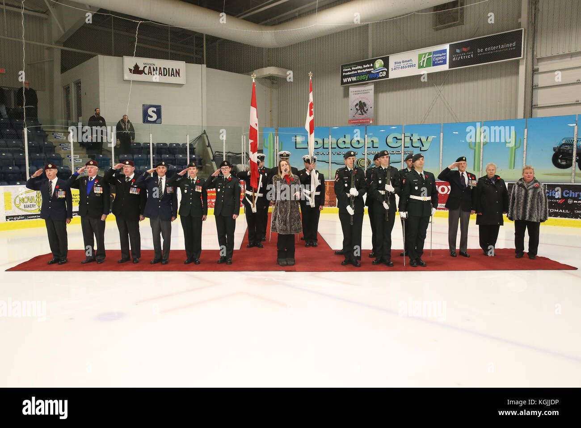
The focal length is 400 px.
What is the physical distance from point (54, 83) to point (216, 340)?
15.1 m

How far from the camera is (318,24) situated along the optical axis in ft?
48.3

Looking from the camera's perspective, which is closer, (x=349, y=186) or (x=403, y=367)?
(x=403, y=367)

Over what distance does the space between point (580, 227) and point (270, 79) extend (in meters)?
14.0

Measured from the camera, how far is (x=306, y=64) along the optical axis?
18.4m

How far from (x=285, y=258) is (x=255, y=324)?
2.63 meters

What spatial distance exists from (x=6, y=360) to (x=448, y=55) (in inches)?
589

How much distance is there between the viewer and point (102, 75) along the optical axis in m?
15.1

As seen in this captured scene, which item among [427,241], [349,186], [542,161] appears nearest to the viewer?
[349,186]

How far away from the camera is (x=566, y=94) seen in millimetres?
12117

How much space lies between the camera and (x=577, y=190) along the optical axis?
10453 millimetres

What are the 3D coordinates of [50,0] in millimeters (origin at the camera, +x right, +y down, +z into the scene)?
(-8256, -7348, 13938)

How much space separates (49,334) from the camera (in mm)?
3623

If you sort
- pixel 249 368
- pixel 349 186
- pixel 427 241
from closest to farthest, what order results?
1. pixel 249 368
2. pixel 349 186
3. pixel 427 241

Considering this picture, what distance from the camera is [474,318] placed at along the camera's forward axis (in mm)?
4031

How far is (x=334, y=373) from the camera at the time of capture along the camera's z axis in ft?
9.52

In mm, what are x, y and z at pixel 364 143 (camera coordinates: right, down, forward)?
(2570, -2460, 14148)

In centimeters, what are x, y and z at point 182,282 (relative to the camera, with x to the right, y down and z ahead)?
(-143, 91, 536)

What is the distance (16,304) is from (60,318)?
0.85 m

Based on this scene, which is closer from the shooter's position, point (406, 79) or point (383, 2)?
point (383, 2)

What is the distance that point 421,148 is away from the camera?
1347 centimetres

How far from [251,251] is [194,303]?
9.98 feet

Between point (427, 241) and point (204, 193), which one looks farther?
point (427, 241)
